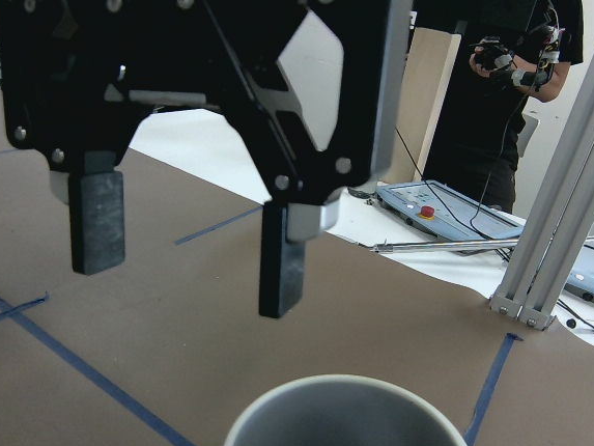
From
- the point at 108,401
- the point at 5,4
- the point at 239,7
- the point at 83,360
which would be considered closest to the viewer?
the point at 239,7

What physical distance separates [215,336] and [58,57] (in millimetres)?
349

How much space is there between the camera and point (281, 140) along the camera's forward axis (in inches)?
5.98

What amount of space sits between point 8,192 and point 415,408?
0.70 meters

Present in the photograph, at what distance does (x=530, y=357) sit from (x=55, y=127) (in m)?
0.52

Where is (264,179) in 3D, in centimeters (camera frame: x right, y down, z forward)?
(-1.1, -1.4, 15.8)

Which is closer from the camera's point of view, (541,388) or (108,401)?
(108,401)

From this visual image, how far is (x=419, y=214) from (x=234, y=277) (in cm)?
58.3

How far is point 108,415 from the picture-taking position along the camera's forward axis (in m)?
0.37

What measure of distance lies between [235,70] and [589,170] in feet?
1.50

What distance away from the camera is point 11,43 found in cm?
16.9

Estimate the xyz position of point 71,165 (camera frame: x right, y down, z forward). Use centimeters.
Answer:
(-8.6, -2.2, 18.3)

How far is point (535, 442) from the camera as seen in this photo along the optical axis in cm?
41.2

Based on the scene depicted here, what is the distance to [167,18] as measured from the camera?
0.487 ft

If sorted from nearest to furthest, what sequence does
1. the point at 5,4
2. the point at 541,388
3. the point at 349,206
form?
the point at 5,4 < the point at 541,388 < the point at 349,206

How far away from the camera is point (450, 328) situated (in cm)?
54.8

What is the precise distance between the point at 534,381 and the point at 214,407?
323 mm

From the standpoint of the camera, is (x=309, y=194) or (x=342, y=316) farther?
(x=342, y=316)

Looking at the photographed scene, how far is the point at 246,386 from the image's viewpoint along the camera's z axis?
42.0cm

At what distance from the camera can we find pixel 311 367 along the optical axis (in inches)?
17.92

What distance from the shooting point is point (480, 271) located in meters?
0.90

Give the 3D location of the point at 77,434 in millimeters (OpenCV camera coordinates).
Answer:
(-160, 154, 352)

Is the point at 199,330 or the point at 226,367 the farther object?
the point at 199,330
